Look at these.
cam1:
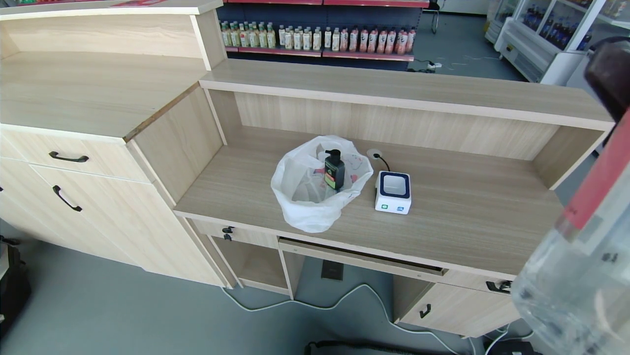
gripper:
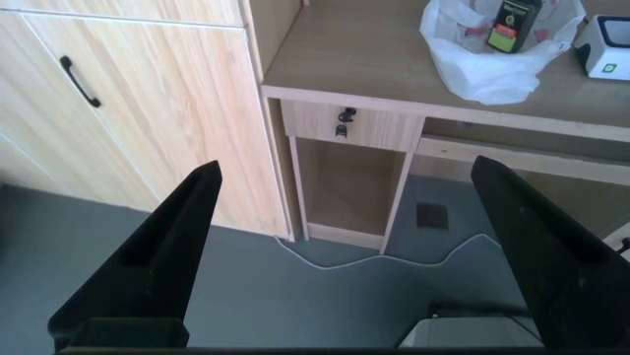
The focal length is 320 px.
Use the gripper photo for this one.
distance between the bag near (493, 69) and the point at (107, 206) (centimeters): 140.4
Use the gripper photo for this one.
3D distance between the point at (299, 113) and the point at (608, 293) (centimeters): 66.7
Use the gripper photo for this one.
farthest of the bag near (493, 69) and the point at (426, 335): point at (426, 335)
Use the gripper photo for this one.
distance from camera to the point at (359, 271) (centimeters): 114.2
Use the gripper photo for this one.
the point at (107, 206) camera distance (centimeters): 132.4
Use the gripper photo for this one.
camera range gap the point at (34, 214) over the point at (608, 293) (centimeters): 123.7
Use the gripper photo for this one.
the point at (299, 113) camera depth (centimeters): 70.9
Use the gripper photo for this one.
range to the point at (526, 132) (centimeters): 67.7
